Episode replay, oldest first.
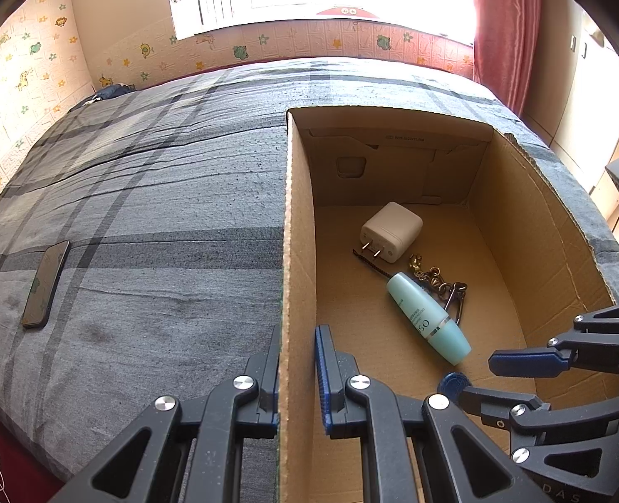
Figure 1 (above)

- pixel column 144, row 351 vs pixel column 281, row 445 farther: Pixel column 144, row 351
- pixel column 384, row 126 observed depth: 8 inches
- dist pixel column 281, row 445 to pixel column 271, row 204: 10 inches
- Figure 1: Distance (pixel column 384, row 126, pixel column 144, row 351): 12 inches
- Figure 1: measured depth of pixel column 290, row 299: 4 inches
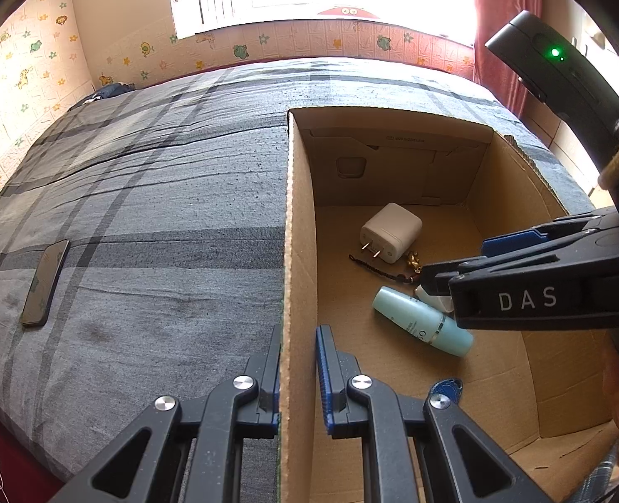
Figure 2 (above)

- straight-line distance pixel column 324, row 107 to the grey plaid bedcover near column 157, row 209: 10 inches
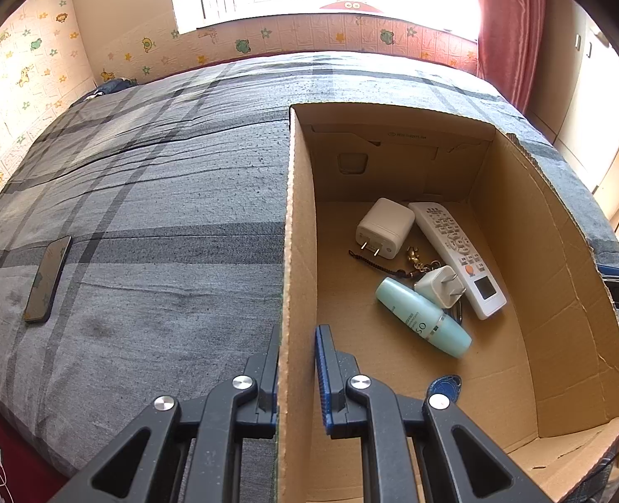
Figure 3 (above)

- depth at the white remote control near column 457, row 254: 8 inches
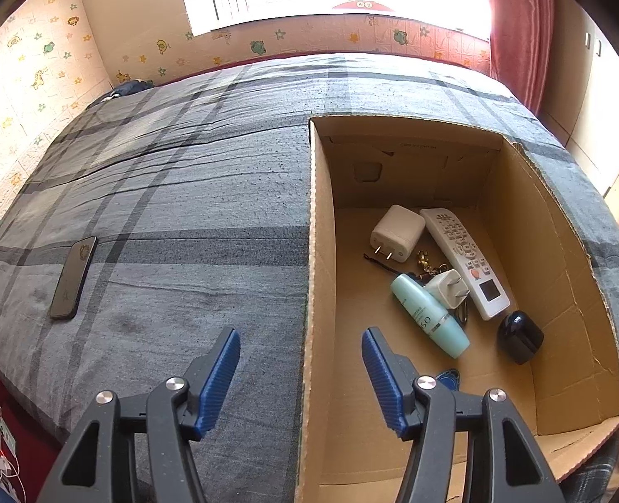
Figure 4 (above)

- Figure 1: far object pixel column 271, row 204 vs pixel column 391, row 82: Pixel column 391, row 82
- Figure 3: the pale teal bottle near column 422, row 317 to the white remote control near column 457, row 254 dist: 3 inches
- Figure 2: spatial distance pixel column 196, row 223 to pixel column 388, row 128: 9 inches
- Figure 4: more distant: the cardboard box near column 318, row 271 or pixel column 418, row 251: Pixel column 418, row 251
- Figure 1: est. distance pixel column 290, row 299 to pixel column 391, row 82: 29 inches
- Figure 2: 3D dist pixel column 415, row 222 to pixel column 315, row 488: 9 inches
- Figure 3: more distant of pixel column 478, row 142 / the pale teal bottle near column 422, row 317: Pixel column 478, row 142
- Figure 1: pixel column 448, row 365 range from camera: 7 inches
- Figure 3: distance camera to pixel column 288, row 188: 5 inches
